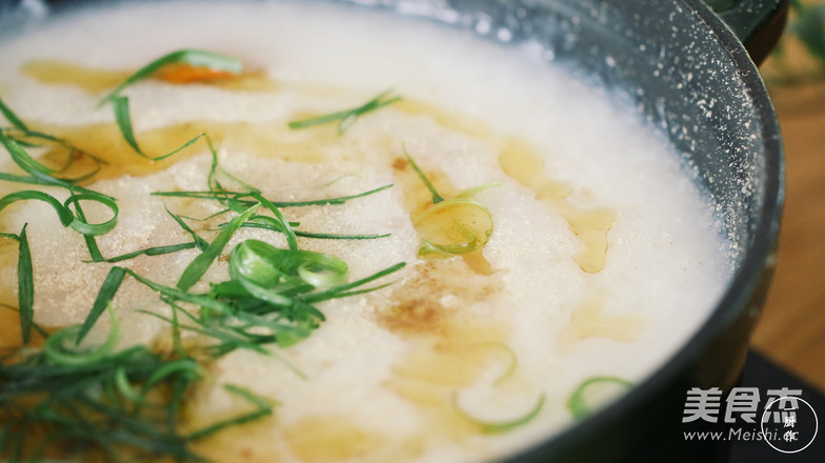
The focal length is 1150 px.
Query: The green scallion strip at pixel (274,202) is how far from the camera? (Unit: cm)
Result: ~30.6cm
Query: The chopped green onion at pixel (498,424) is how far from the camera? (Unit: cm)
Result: ~25.5cm
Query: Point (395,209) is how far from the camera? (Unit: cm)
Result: ~30.5cm
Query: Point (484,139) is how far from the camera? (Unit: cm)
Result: ~33.1cm
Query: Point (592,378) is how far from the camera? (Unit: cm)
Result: ~26.5cm
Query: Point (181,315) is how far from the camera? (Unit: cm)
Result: ~27.5cm
